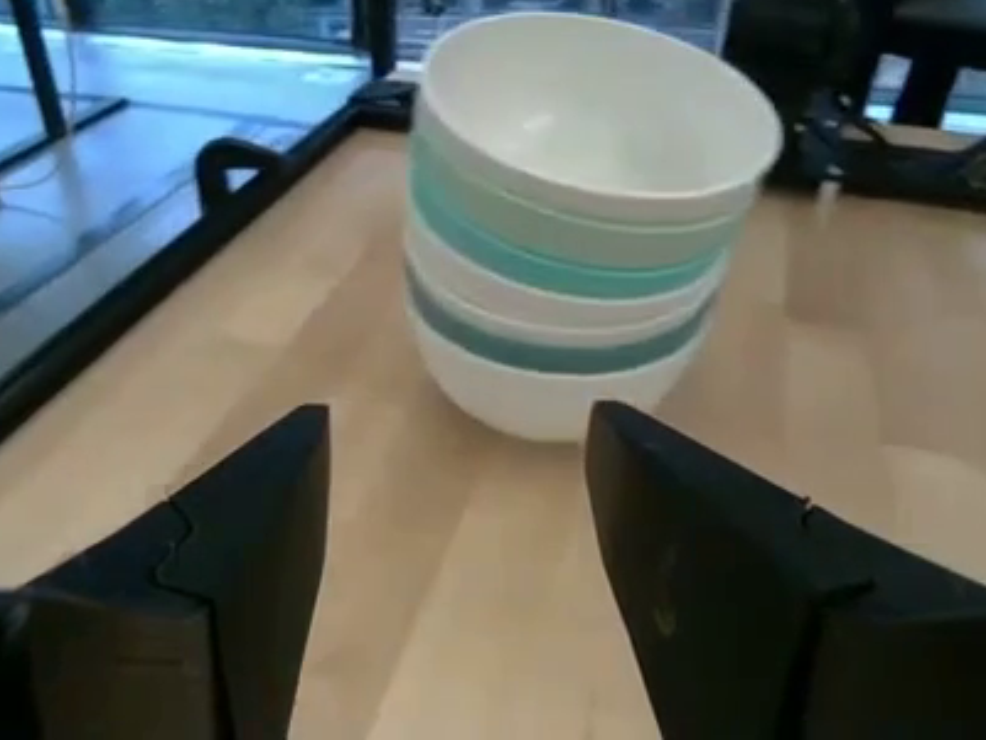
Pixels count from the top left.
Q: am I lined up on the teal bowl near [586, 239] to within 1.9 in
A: nope
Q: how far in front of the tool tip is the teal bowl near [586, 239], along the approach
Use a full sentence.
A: Looking down the gripper's axis, the fingertips are behind the teal bowl near [586, 239] by 7.8 in.
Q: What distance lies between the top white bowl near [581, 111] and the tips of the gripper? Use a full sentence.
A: The top white bowl near [581, 111] sits 12.0 in from the gripper's fingertips.
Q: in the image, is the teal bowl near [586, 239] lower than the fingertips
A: Nope.
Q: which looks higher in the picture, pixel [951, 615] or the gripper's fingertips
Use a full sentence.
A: The gripper's fingertips are higher in the picture.
